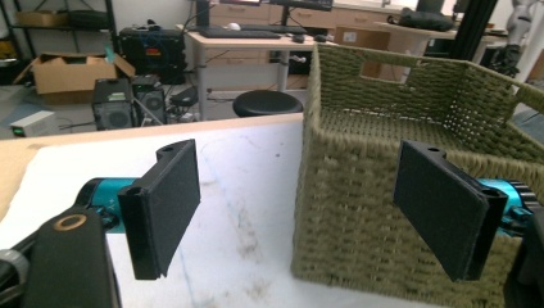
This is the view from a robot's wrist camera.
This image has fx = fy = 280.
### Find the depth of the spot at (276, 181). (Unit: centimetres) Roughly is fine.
32

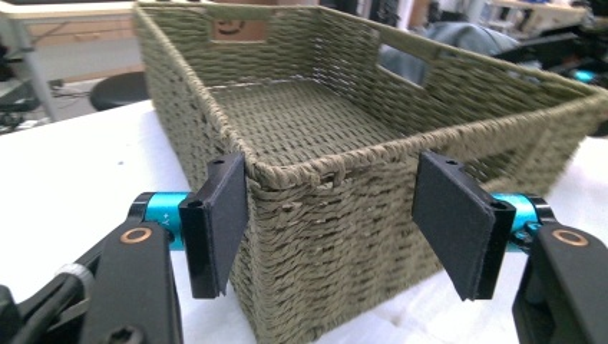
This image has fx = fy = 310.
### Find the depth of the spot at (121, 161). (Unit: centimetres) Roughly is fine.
30

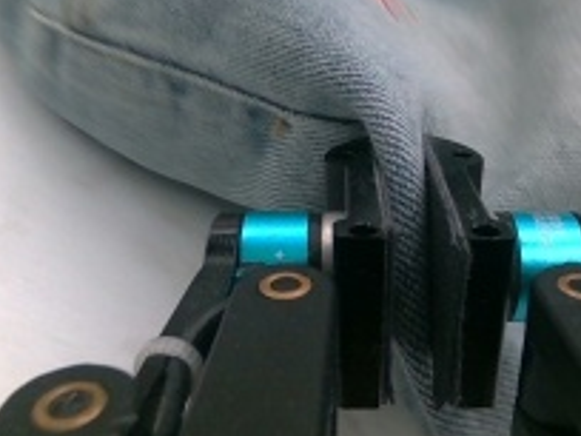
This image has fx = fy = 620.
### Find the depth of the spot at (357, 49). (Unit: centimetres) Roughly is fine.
10

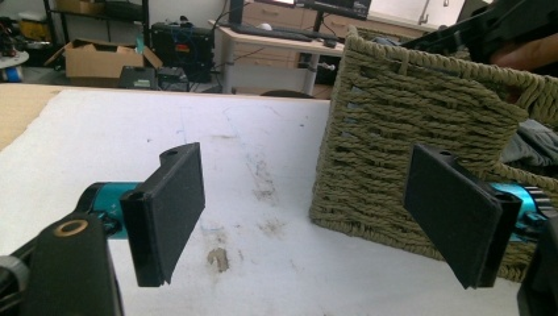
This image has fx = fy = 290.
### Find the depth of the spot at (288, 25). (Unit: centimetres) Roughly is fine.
245

